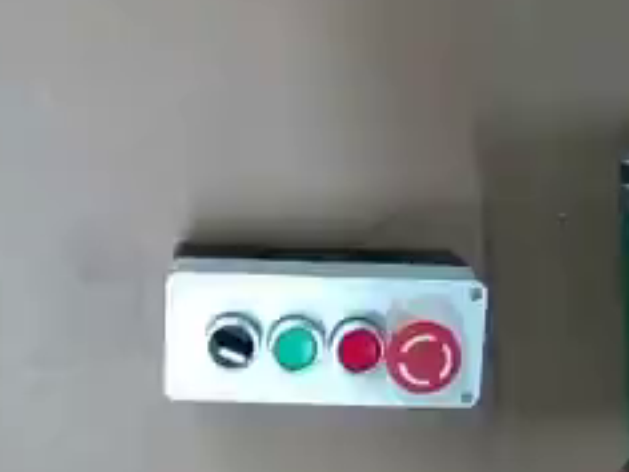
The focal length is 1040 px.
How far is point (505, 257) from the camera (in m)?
0.614
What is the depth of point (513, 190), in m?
0.607
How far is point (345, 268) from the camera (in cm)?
56.7
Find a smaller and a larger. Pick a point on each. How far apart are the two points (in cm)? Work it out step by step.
Smaller: pixel (358, 345), depth: about 54.0 cm
Larger: pixel (425, 356), depth: about 53.2 cm
Gap in the image plane: about 3.4 cm
Depth gap = 54.0 - 53.2 = 0.8 cm
Straight-line distance = sqrt(gap in the image plane^2 + depth gap^2) = sqrt(3.4^2 + 0.8^2) = 3.5 cm
